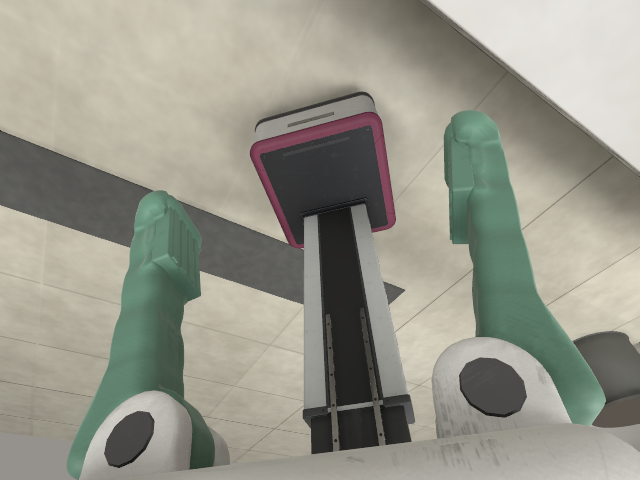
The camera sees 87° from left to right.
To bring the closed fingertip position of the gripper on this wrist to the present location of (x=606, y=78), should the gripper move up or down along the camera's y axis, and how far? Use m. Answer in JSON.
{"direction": "up", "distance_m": 0.108}

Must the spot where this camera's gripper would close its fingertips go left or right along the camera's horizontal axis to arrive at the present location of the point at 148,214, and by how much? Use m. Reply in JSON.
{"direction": "left", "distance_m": 0.058}

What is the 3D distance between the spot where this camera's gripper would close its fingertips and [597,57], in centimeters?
28.1

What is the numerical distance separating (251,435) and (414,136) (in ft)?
9.696

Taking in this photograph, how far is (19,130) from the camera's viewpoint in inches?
45.03

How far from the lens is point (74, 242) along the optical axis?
1.478 meters

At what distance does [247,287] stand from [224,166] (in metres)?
0.683

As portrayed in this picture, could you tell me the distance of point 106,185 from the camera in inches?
50.64

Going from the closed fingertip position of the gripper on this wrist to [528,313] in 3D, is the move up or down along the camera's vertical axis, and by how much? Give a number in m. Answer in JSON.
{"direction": "down", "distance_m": 0.035}

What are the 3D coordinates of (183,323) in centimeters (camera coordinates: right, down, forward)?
(-76.0, 46.5, 189.5)

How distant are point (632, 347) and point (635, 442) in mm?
995

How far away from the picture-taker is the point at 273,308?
183.4cm

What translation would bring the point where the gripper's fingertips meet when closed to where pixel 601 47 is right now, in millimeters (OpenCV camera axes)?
(218, -125, 125)

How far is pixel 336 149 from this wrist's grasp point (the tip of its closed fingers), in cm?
86.8

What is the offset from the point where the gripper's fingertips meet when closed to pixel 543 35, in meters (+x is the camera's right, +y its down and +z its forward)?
(0.170, -0.130, 0.119)

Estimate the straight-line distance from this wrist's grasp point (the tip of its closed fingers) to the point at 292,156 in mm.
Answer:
874

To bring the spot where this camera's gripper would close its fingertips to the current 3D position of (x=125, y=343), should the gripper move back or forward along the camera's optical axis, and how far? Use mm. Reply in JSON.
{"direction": "back", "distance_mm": 50}

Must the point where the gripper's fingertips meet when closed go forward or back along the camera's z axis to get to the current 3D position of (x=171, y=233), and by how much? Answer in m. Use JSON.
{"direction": "back", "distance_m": 0.018}

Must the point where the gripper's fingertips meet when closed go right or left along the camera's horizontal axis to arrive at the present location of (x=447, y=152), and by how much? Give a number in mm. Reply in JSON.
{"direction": "right", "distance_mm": 48}

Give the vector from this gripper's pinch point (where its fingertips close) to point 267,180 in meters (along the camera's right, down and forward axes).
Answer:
(-0.155, -0.158, 0.894)
